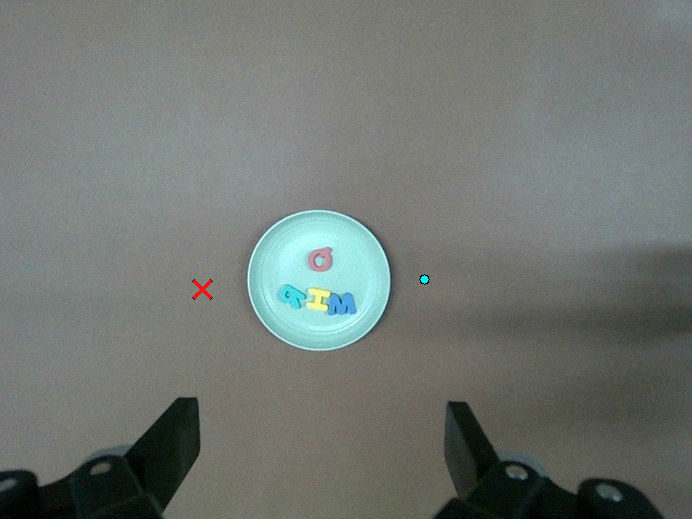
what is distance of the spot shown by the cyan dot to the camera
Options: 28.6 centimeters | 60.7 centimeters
60.7 centimeters
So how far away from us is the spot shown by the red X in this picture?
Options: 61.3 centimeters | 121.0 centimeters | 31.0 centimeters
61.3 centimeters
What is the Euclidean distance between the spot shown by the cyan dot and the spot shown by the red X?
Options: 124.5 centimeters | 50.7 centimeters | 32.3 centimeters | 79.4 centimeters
32.3 centimeters
